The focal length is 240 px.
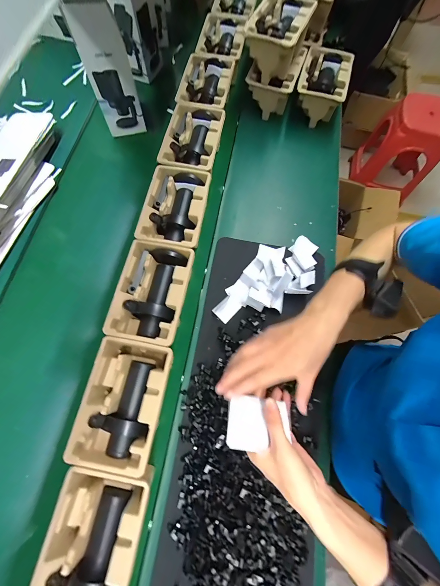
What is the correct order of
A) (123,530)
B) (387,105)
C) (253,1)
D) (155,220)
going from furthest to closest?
(387,105), (253,1), (155,220), (123,530)

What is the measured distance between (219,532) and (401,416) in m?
0.401

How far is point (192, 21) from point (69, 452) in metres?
1.536

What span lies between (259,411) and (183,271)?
33.0cm

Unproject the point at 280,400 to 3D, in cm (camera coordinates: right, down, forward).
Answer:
(8.5, 15.1, 33.4)

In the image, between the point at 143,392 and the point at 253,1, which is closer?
the point at 143,392

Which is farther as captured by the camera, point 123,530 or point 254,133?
point 254,133

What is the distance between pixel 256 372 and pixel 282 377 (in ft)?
0.108

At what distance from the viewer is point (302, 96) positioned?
731mm

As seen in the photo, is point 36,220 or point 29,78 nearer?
point 36,220

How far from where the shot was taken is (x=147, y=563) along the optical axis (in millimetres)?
461

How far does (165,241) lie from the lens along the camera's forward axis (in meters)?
0.548

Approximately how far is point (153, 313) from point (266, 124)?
0.762 m

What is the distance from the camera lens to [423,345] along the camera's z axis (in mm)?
271

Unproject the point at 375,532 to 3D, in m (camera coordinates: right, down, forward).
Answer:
(0.167, 0.257, 0.254)

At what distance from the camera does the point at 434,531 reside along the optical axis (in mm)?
207

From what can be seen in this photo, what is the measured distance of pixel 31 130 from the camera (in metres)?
0.719

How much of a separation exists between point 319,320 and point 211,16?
1164 millimetres

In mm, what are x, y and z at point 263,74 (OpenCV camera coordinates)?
(126, -640, 693)

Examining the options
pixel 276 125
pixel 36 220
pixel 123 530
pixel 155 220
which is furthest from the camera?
pixel 276 125

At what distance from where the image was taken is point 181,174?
0.620m

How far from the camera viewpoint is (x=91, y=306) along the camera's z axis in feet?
3.201

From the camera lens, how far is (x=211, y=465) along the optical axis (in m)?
0.472
